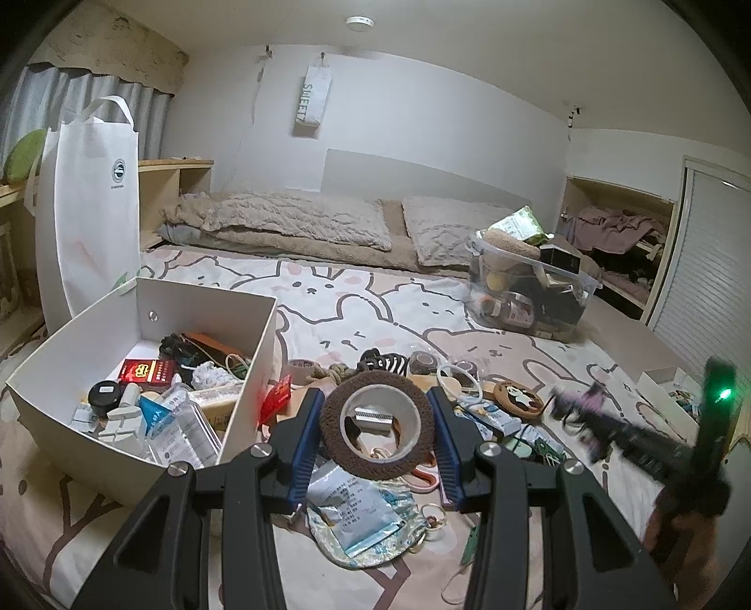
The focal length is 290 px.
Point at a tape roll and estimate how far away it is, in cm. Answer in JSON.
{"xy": [381, 390], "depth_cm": 10.8}
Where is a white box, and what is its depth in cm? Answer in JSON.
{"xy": [249, 318], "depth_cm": 40.8}
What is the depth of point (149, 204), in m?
0.806
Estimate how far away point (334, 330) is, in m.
0.565
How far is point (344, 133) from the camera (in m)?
1.121
